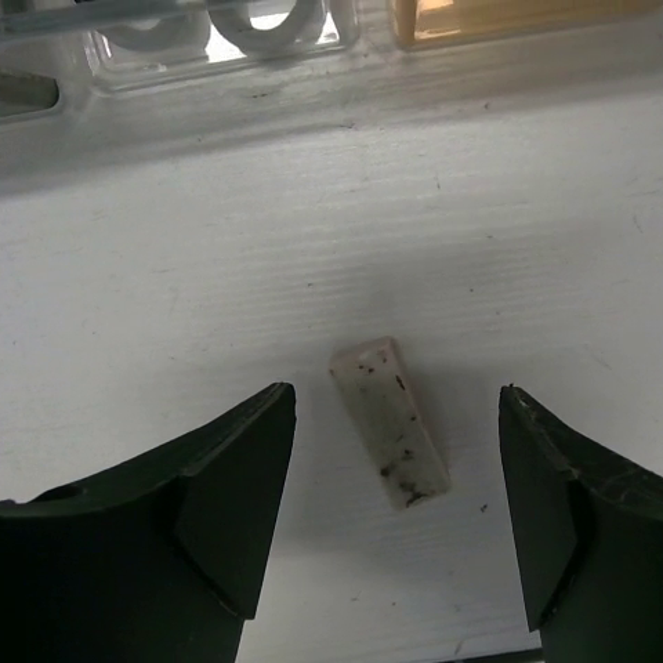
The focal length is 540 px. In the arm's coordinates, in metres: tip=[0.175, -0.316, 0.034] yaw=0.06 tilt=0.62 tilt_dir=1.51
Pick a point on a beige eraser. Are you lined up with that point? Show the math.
Beige eraser: at (370, 373)
Where the gripper would land if lowered straight down: (392, 381)
Error right in the picture ≈ -0.006 m
Error up in the picture ≈ 0.003 m
Picture right, in the arm's axes = (cos(yaw), sin(yaw)) = (cos(0.06), sin(0.06)) = (0.998, 0.060)
Picture up, in the arm's axes = (-sin(yaw), cos(yaw)) = (-0.060, 0.998)
Move = error right · picture right + error up · picture up = -0.006 · (0.998, 0.060) + 0.003 · (-0.060, 0.998) = (-0.006, 0.003) m
Target = tip + move = (0.175, -0.316) + (-0.006, 0.003) = (0.169, -0.313) m
Distance to move = √((-0.006)² + 0.003²) = 0.007 m
Lined up (within 0.02 m)? 0.007 < 0.02, so yes
